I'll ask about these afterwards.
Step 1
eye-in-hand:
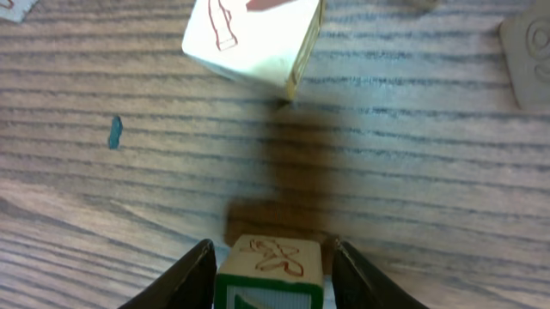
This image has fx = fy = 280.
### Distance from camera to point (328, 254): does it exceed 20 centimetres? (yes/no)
no

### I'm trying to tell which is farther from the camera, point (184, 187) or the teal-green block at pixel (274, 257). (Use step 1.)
point (184, 187)

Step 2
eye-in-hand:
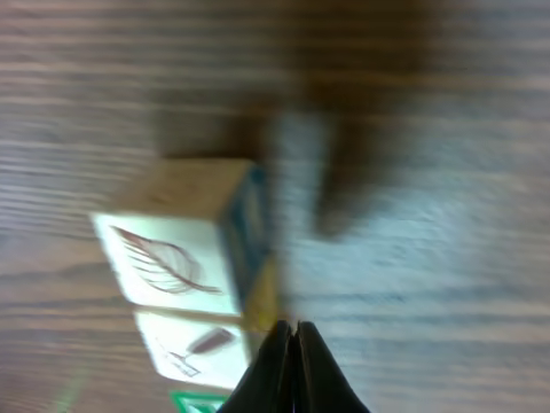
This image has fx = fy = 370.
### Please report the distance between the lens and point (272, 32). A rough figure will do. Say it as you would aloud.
eight centimetres

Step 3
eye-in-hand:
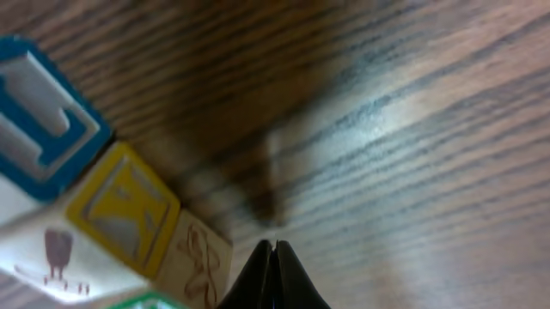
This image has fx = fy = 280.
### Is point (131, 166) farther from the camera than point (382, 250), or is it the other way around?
point (382, 250)

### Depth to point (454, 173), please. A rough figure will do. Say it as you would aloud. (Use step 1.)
nine centimetres

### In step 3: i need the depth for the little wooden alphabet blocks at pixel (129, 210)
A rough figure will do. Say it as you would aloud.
seven centimetres

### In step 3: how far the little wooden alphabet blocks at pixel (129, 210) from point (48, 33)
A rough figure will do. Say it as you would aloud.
five centimetres

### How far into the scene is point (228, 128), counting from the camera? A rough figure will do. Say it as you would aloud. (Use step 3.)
eight centimetres

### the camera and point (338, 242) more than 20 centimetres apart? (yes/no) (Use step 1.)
no

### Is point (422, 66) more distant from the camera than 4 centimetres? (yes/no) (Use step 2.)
yes

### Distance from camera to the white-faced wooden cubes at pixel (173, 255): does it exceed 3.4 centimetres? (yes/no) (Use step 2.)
yes

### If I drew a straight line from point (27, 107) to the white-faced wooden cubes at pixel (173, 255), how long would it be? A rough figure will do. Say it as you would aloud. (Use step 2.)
seven centimetres

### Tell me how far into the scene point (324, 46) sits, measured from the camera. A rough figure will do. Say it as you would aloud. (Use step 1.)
ten centimetres

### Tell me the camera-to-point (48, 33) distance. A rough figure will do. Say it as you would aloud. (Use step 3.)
six centimetres

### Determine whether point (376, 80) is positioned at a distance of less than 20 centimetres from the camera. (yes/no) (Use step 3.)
yes

